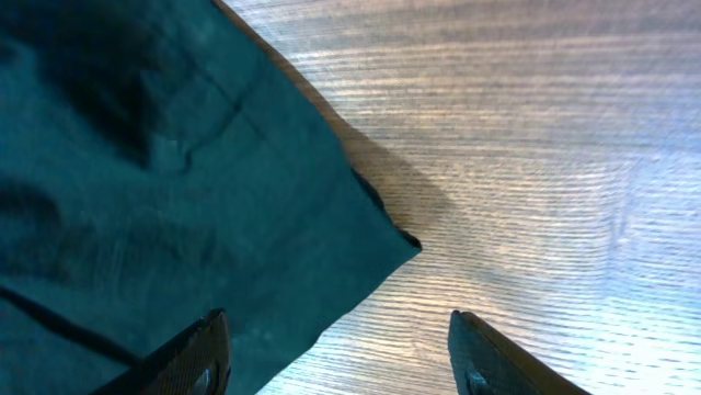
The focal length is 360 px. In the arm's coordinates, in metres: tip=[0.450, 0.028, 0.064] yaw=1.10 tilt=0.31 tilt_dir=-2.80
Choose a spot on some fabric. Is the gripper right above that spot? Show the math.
Fabric: at (164, 165)
Going straight down, the gripper lands at: (383, 241)
Error right in the picture: about -0.109 m
Error up in the picture: about 0.032 m
Picture right, in the arm's axes = (cos(yaw), sin(yaw)) = (cos(1.10), sin(1.10)) = (0.454, 0.891)
Picture up, in the arm's axes = (-sin(yaw), cos(yaw)) = (-0.891, 0.454)
Move = error right * picture right + error up * picture up = -0.109 * (0.454, 0.891) + 0.032 * (-0.891, 0.454) = (-0.078, -0.083) m
Goal = tip + move = (0.450, 0.028) + (-0.078, -0.083) = (0.372, -0.055) m
Distance to move = sqrt((-0.078)^2 + (-0.083)^2) = 0.114 m
Lined up (within 0.02 m)? 0.114 >= 0.02, so no
